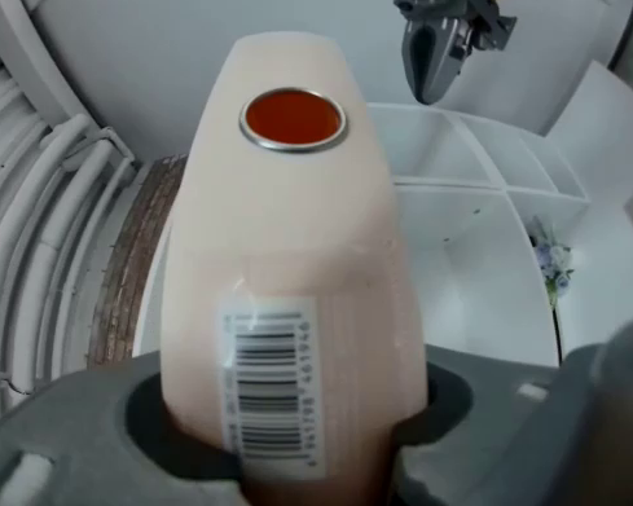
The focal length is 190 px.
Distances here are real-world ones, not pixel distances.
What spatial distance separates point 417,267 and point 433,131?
393 millimetres

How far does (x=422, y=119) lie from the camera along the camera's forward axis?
441 millimetres

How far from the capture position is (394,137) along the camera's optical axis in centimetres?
50.3

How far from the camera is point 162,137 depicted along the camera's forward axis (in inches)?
28.82

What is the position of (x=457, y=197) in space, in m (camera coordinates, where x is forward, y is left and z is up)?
(0.318, -0.267, 0.102)

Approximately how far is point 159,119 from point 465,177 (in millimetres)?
1215

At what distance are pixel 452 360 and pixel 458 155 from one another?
0.523m

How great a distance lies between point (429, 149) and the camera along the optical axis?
519 millimetres

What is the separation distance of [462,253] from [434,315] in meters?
0.175

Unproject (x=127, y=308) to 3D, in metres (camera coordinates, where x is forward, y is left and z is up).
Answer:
(0.517, 0.675, -0.210)

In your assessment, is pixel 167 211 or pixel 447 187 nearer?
pixel 447 187

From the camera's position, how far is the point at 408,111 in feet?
1.401

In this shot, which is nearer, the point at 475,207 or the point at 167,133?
the point at 475,207

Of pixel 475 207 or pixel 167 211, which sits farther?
pixel 167 211

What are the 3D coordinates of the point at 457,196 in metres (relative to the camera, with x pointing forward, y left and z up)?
(0.315, -0.264, 0.103)

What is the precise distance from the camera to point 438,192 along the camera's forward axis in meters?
0.308

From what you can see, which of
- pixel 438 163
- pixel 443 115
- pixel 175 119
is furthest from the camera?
pixel 175 119

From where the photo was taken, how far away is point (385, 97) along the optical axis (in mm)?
652

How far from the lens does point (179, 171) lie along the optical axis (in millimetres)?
781

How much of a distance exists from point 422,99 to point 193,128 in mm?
986

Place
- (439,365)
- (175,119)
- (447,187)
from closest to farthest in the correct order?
(439,365)
(447,187)
(175,119)

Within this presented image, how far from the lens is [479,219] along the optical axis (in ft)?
1.195

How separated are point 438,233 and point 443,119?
321 millimetres
